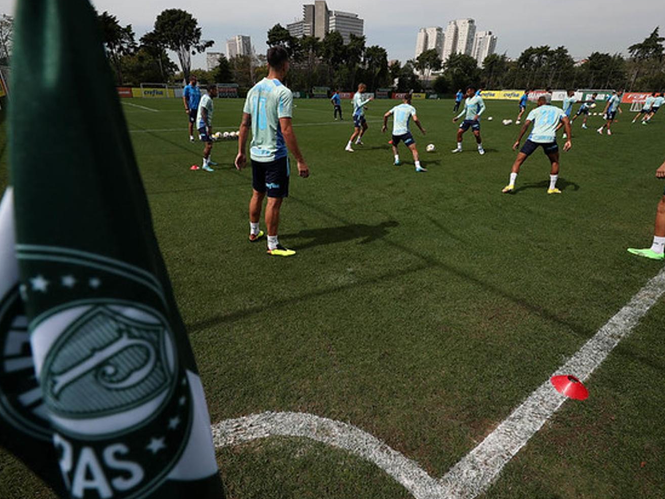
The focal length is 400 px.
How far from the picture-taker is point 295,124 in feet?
66.7

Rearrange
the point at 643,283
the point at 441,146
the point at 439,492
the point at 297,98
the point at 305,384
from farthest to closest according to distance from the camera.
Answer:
1. the point at 297,98
2. the point at 441,146
3. the point at 643,283
4. the point at 305,384
5. the point at 439,492

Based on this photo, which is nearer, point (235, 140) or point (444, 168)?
point (444, 168)

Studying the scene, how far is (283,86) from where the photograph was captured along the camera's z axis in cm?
446

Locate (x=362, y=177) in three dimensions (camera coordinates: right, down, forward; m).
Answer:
(0.75, -1.75, 9.52)

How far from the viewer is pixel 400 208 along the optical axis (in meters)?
7.02

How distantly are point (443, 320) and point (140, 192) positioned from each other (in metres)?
3.20

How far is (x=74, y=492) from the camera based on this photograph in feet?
2.77

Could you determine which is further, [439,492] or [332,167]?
[332,167]

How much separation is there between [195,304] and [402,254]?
2.56 meters

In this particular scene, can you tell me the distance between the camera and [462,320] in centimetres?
365

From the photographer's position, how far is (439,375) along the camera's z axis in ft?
9.88

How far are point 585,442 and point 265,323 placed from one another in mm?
2565

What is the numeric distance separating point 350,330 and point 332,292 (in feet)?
2.30

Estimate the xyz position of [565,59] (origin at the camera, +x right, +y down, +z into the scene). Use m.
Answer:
(45.79, -37.20, 74.78)

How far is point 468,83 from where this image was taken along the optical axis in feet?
247

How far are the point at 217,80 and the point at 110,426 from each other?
72345 mm

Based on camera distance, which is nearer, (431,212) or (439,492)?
(439,492)

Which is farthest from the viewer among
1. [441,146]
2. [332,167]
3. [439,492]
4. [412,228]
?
[441,146]

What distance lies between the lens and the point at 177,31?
64.3 meters

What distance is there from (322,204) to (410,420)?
508 centimetres

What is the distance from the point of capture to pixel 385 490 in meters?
2.19

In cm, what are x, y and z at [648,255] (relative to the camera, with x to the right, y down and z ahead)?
(423, 8, 502)
